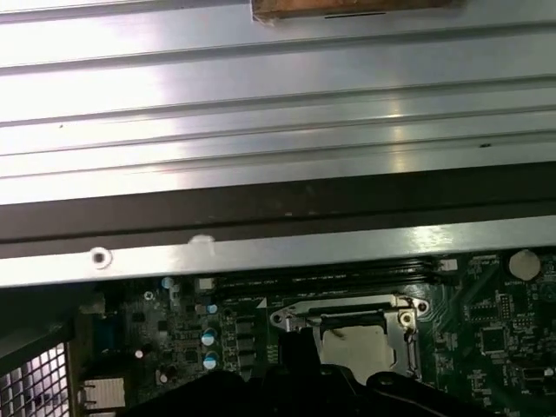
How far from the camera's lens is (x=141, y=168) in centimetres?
25.7

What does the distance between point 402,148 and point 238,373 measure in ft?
0.639

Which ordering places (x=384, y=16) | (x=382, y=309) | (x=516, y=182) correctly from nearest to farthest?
(x=516, y=182) → (x=382, y=309) → (x=384, y=16)

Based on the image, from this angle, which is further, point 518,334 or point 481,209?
point 518,334

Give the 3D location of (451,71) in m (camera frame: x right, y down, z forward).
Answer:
(0.130, -0.104, 0.253)

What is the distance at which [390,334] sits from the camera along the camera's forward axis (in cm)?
21.5

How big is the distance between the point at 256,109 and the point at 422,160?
0.129 metres

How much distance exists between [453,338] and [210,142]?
8.44 inches

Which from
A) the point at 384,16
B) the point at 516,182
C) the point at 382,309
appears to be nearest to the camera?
the point at 516,182

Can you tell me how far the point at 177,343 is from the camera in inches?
8.78

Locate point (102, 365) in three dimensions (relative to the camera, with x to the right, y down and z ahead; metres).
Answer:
(-0.106, 0.094, 0.209)

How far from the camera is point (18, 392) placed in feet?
0.502

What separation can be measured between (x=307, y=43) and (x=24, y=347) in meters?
0.250

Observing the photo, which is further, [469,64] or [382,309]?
[469,64]

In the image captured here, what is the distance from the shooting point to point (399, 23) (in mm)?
250

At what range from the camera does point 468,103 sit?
255 mm

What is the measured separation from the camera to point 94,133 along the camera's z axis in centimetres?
25.5

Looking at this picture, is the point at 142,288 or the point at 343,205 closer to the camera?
the point at 343,205

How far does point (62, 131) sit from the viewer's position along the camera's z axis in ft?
0.838

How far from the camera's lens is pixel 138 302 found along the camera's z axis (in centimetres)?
22.4

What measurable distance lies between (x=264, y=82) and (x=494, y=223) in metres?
0.211

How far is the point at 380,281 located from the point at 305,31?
18.4 cm

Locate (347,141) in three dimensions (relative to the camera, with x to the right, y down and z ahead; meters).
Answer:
(0.053, -0.053, 0.256)
